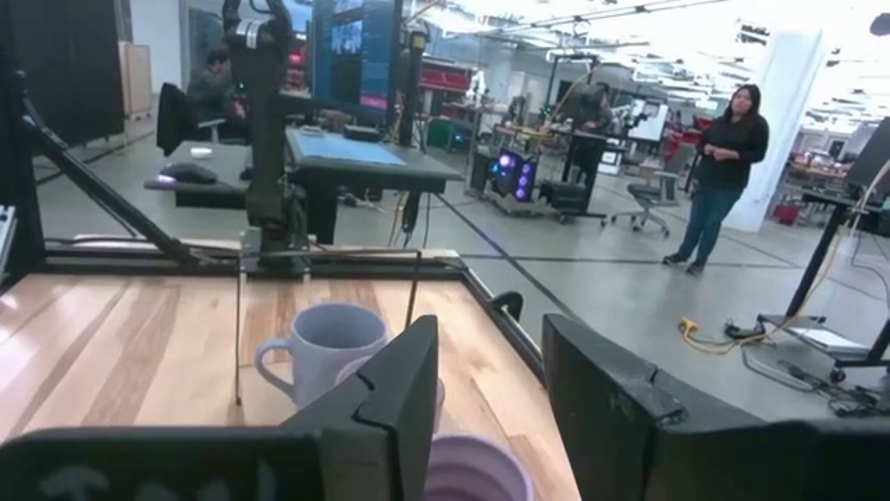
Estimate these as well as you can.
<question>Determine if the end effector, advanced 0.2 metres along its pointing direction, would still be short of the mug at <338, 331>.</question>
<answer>Yes</answer>
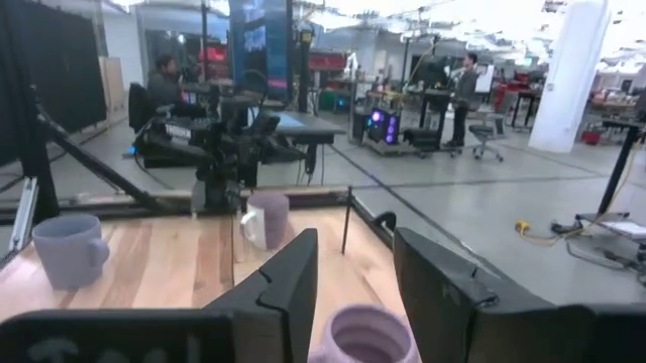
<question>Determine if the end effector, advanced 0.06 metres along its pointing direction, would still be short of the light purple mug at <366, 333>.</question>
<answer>Yes</answer>
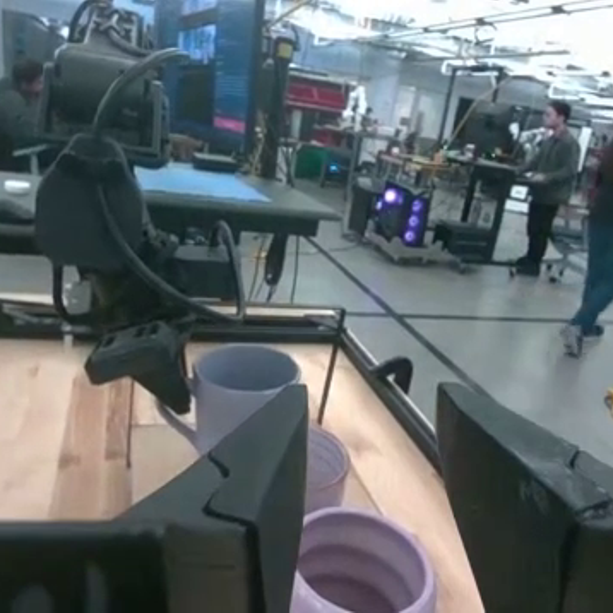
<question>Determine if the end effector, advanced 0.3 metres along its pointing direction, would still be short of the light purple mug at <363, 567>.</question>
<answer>No</answer>
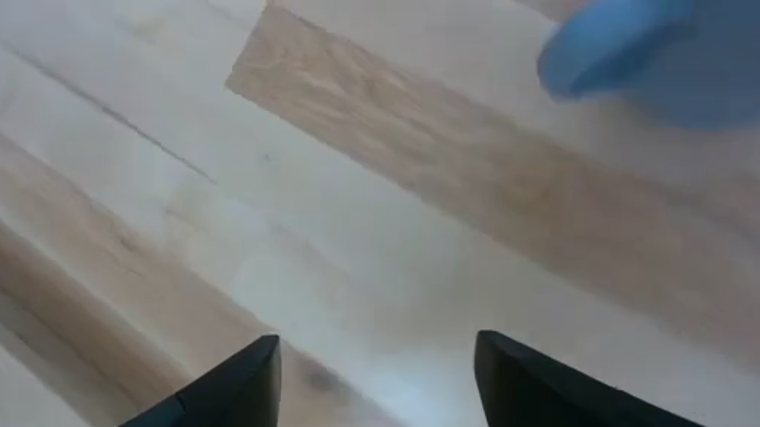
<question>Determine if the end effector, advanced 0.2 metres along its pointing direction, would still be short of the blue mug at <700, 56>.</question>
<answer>No</answer>
